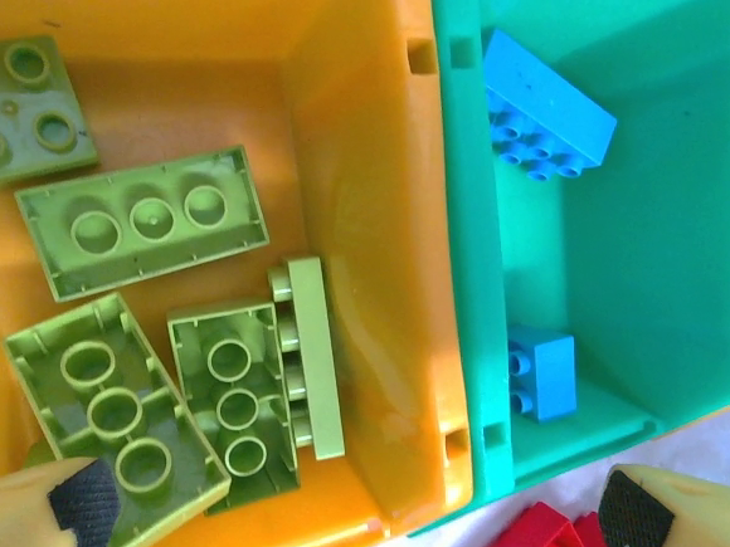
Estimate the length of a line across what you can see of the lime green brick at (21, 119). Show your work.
Actual size ≈ 3.3 cm
Edge pixels: (12, 40), (29, 176)
Apparent size = √((29 − 12)² + (176 − 40)²) = 137 px
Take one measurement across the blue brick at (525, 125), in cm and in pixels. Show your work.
Actual size ≈ 3.5 cm
Edge pixels: (501, 158), (562, 78)
Apparent size = √((562 − 501)² + (158 − 78)²) = 101 px
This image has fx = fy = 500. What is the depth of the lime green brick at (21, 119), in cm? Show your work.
Distance from the camera = focal length × actual size / apparent size = 500 × 3.3 / 137 = 12.0 cm
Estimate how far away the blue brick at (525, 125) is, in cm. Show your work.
Distance from the camera = focal length × actual size / apparent size = 500 × 3.5 / 101 = 17.3 cm
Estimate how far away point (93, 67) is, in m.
0.145
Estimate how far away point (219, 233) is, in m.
0.156
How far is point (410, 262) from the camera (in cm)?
11.4
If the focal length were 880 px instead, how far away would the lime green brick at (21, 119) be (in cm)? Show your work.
Distance from the camera = focal length × actual size / apparent size = 880 × 3.3 / 137 = 21.2 cm
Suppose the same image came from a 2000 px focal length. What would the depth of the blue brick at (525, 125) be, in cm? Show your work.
Distance from the camera = focal length × actual size / apparent size = 2000 × 3.5 / 101 = 69.3 cm
